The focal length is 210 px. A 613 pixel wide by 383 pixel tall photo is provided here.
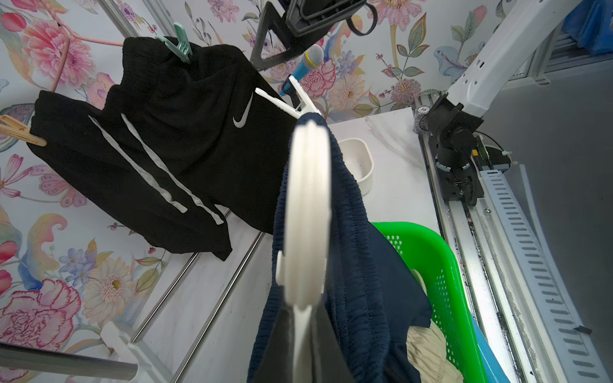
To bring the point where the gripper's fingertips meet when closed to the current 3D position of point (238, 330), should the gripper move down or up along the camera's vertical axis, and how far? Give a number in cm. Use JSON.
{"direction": "down", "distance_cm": 21.8}

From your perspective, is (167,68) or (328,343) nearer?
(328,343)

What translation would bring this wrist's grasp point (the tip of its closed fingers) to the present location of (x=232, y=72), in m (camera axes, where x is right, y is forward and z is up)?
(-0.105, 0.221, 0.208)

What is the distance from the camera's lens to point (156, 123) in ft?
1.13

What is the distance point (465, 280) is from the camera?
36.3 cm

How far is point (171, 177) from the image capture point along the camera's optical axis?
39.9cm

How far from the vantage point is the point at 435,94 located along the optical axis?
694 millimetres

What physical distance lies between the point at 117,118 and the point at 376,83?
2.279 feet

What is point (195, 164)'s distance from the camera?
15.40 inches

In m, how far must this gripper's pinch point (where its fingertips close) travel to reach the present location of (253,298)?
0.42

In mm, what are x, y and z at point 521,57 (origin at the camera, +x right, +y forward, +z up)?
(338, 332, 187)

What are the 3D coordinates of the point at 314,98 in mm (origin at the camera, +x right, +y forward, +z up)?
(40, 798, 306)

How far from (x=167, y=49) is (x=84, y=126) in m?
0.18

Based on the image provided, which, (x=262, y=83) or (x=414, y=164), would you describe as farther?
(x=414, y=164)

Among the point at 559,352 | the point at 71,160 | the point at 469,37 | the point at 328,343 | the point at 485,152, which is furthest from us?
the point at 469,37

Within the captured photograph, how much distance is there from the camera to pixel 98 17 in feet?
1.84

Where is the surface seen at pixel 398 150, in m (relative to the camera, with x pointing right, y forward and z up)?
(0.263, 0.597, 0.095)

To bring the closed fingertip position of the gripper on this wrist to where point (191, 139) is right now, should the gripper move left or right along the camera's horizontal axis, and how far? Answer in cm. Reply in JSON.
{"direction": "left", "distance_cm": 18.8}

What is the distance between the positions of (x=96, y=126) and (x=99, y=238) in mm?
335

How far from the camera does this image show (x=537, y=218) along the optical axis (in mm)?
376

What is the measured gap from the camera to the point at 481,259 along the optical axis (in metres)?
0.37

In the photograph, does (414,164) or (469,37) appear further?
(469,37)

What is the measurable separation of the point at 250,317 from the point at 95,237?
0.43 meters

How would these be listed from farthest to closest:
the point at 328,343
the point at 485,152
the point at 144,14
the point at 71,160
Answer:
the point at 144,14 > the point at 485,152 > the point at 71,160 > the point at 328,343

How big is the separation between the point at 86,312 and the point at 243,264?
37.1cm

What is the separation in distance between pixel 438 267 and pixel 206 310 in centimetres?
47.3

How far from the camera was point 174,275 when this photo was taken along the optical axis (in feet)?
1.93
